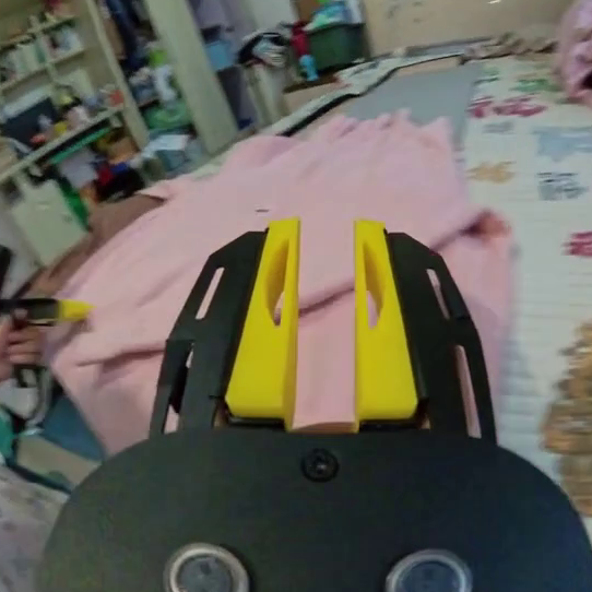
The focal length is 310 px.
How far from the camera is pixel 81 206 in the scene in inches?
89.18

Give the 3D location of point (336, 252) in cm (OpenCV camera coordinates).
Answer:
(4.4, -4.5, 32.6)

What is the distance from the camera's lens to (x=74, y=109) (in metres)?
1.836

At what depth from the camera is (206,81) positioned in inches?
96.57

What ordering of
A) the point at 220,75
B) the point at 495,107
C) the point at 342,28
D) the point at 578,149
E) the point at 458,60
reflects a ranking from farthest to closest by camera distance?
the point at 220,75, the point at 342,28, the point at 458,60, the point at 495,107, the point at 578,149

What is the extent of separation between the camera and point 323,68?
6.256 ft

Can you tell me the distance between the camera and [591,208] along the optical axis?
0.794ft

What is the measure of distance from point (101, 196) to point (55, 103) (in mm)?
980

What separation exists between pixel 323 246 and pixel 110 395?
0.293 meters

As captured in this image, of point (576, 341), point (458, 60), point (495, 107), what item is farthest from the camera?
point (458, 60)

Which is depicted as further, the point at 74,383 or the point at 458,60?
the point at 458,60

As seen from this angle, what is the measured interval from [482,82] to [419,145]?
2.131 feet

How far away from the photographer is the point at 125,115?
83.45 inches

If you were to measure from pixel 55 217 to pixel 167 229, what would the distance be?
227.6cm

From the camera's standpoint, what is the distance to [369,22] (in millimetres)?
1712

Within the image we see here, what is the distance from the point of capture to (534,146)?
364mm

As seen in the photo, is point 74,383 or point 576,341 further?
point 74,383

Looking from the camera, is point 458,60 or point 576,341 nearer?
point 576,341

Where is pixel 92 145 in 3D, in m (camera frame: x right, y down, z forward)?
(-1.927, -1.272, 2.285)

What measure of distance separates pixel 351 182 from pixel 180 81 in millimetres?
2777

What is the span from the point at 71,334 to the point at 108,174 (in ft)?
8.772

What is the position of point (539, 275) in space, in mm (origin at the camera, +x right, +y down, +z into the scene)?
(217, -8, 227)

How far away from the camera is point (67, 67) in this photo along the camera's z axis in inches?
74.54
